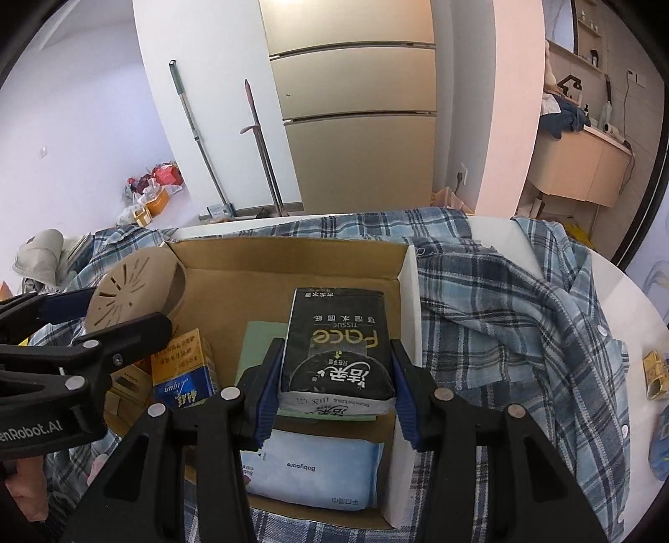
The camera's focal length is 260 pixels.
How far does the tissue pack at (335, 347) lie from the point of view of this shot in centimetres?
10.6 centimetres
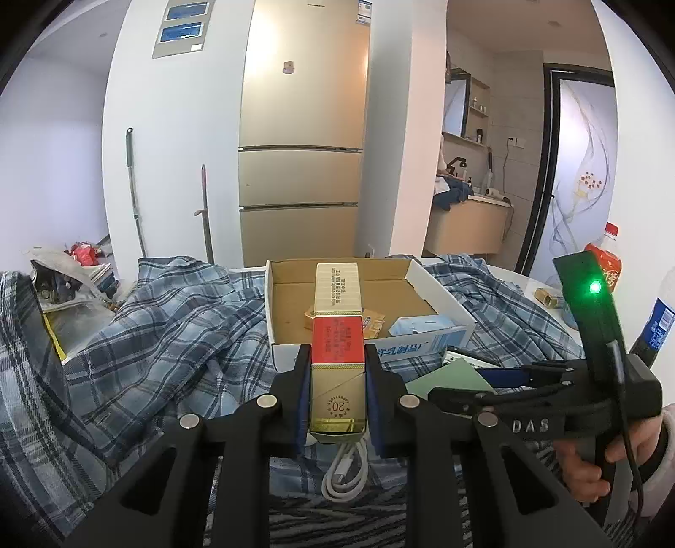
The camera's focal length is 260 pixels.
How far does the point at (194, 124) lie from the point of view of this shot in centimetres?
110.0 centimetres
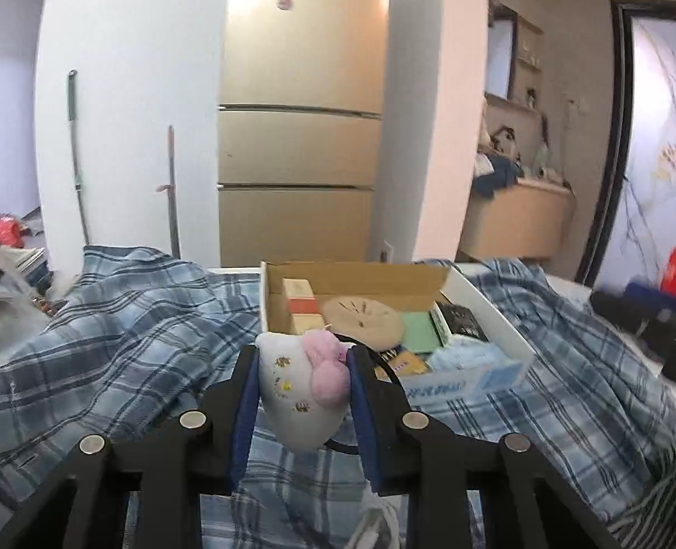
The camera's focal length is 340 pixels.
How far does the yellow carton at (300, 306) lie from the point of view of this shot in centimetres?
27.5 centimetres
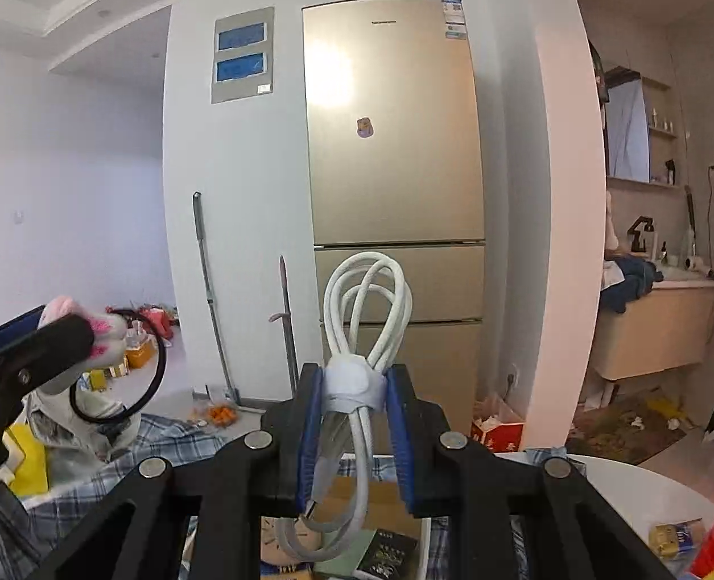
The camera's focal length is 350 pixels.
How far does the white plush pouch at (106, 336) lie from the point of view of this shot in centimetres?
11.5 centimetres
